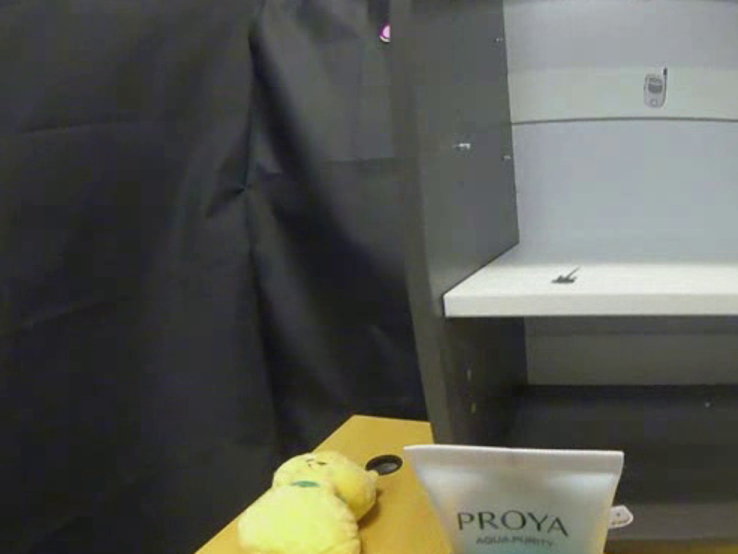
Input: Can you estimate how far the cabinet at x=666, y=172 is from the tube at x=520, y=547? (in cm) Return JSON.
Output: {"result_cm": 50.5}
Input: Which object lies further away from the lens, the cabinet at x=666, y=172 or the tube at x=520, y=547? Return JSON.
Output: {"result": "cabinet"}
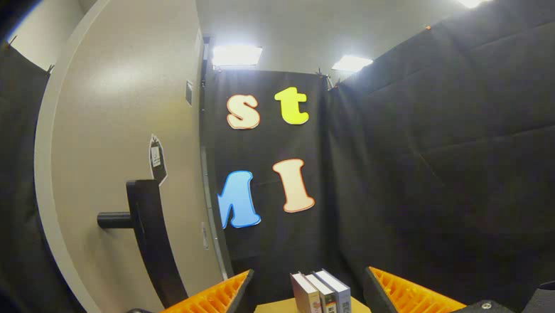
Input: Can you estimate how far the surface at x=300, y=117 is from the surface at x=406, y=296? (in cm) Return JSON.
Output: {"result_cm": 122.8}
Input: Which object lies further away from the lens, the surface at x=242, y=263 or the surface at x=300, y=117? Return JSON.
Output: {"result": "surface at x=300, y=117"}
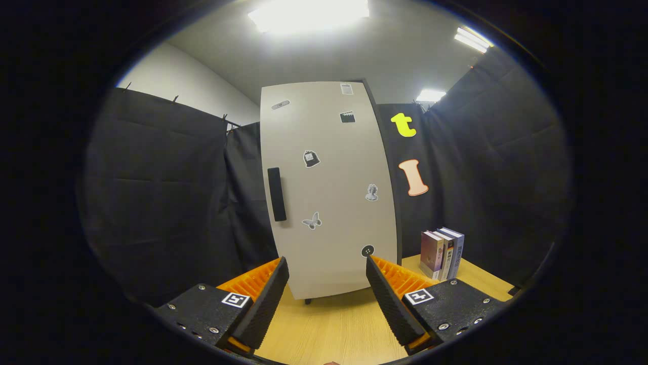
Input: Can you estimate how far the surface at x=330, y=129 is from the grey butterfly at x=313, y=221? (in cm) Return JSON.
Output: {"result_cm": 22.4}
